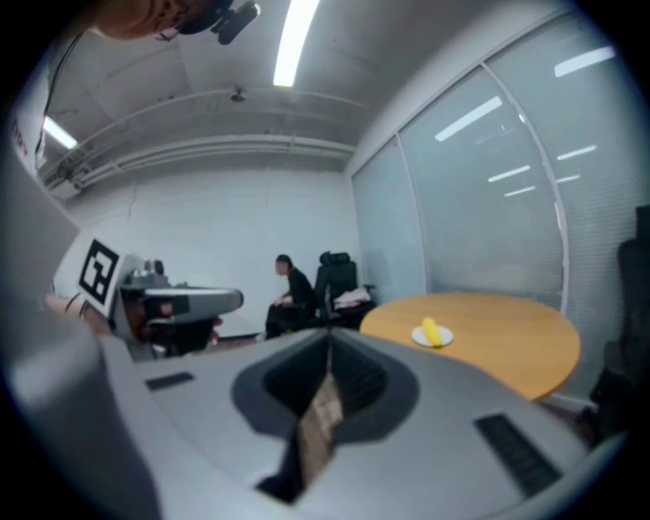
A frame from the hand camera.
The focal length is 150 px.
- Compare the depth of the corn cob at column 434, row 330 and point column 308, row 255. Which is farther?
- Point column 308, row 255.
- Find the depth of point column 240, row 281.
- 1.97 m.
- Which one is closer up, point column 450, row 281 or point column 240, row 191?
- Point column 450, row 281.
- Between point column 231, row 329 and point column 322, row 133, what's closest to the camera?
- Point column 231, row 329.
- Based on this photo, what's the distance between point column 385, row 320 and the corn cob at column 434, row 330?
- 0.27 m.
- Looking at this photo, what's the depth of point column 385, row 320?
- 0.70 m.
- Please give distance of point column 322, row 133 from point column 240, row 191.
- 1.79 m.
